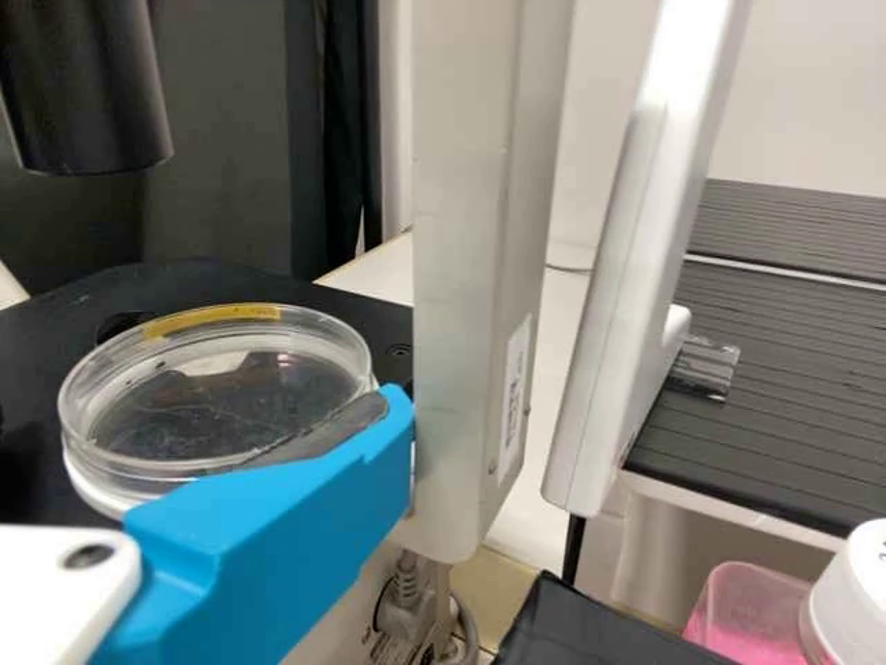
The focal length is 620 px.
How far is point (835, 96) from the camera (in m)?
0.662
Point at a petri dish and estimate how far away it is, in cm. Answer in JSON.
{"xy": [195, 391], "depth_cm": 21.8}
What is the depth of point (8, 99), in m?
0.175
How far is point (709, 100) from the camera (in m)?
0.164
